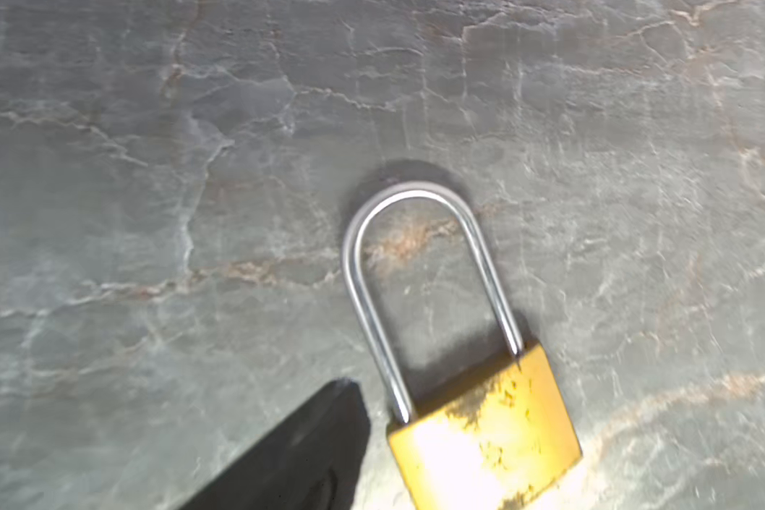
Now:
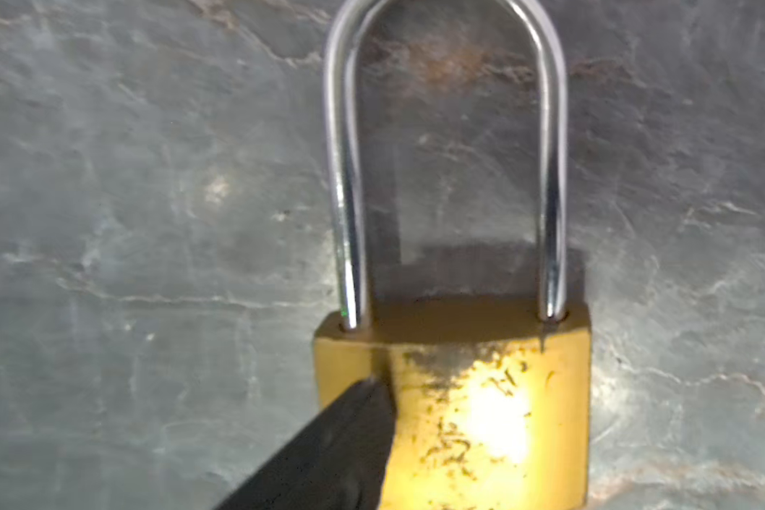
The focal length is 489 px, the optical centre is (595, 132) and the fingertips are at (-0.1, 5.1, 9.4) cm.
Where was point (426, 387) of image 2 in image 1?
[464, 426]
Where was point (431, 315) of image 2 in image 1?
[449, 388]
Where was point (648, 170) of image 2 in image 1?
[537, 244]
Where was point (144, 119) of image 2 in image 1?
[233, 365]
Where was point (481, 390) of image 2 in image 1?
[495, 410]
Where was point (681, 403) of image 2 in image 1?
[613, 370]
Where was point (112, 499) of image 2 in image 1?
out of view
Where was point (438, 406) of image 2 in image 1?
[475, 435]
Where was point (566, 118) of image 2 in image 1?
[483, 239]
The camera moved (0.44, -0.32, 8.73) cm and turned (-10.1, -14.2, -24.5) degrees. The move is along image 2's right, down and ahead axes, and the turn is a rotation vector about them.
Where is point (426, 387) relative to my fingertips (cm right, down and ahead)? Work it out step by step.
In image 1: (464, 426)
Lens distortion: small, but non-square pixels can throw off triangulation
Estimated depth: about 9.9 cm
Right of the camera: about -3.4 cm
Down from the camera: about 4.8 cm
Offset = (right, down, depth) - fingertips = (-3.4, 4.8, 9.9) - (-0.1, 5.1, 9.4) = (-3.3, -0.3, 0.5) cm
Would the fingertips close on that exact spot? maybe
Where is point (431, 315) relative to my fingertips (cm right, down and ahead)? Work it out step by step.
In image 1: (449, 388)
Lens distortion: small, but non-square pixels can throw off triangulation
Estimated depth: about 10.6 cm
Right of the camera: about -3.6 cm
Down from the camera: about 3.7 cm
Offset = (right, down, depth) - fingertips = (-3.6, 3.7, 10.6) - (-0.1, 5.1, 9.4) = (-3.5, -1.4, 1.2) cm
Would the fingertips close on that exact spot? no
